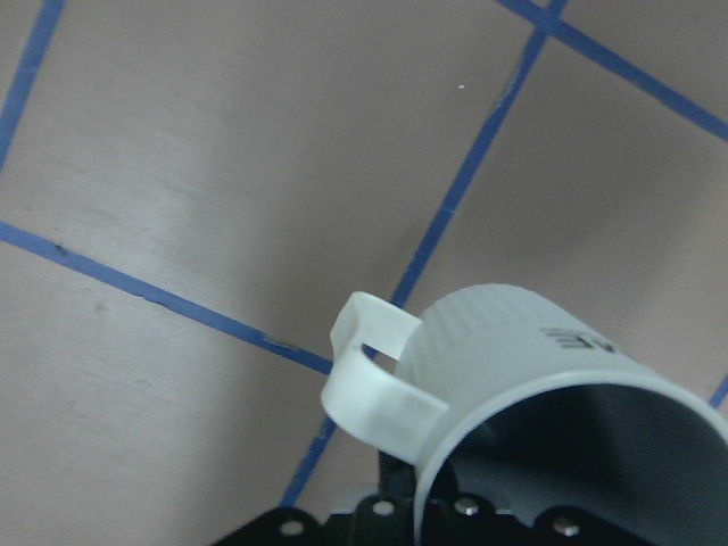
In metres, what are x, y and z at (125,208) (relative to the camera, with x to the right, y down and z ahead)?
(-0.135, -0.037, 0.295)

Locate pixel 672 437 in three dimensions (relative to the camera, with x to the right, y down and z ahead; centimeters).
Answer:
(10.2, 5.4, 17.6)

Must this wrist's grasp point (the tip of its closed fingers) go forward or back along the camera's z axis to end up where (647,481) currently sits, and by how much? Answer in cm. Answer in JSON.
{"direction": "forward", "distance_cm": 2.3}

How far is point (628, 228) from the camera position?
1.074 feet

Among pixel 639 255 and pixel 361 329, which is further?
pixel 639 255

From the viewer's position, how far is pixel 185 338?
0.32m

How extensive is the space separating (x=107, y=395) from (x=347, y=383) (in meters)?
0.24

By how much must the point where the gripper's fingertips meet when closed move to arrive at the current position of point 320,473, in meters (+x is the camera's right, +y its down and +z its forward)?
(-0.043, 0.073, 0.187)

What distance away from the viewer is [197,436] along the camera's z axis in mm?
332

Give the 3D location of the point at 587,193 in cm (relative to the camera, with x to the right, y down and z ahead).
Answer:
(13.4, -4.9, 32.0)

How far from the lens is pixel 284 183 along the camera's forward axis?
301mm

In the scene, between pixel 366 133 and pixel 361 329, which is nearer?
pixel 361 329

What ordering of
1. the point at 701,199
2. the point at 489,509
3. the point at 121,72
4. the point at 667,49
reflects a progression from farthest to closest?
the point at 701,199 → the point at 667,49 → the point at 121,72 → the point at 489,509

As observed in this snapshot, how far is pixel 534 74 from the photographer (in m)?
0.30

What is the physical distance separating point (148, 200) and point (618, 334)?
0.989 feet

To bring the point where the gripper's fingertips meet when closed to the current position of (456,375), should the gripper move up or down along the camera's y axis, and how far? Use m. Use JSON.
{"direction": "up", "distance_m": 0.028}

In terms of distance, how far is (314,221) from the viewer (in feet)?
1.01

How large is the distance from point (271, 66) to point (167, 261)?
124 mm

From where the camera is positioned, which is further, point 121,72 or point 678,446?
point 121,72

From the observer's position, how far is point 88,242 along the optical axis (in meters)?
0.30

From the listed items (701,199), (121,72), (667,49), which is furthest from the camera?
(701,199)

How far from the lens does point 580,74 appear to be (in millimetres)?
302

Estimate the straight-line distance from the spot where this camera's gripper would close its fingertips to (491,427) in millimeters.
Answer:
79

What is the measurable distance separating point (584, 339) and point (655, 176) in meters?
0.21

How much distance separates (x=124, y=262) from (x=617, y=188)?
0.968ft

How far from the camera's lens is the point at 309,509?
35.3cm

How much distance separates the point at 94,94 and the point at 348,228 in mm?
153
